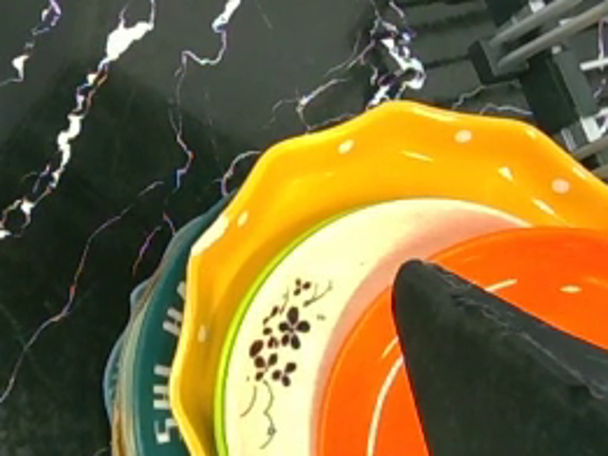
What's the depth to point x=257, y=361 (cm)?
Roughly 32.5 cm from the viewpoint.

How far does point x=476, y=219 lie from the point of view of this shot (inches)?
I'd say 13.6 in.

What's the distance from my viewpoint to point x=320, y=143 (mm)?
348 mm.

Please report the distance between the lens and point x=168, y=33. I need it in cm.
Point x=168, y=33 sits about 44.2 cm away.

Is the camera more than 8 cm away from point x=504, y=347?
Yes.

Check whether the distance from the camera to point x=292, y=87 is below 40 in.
Yes.

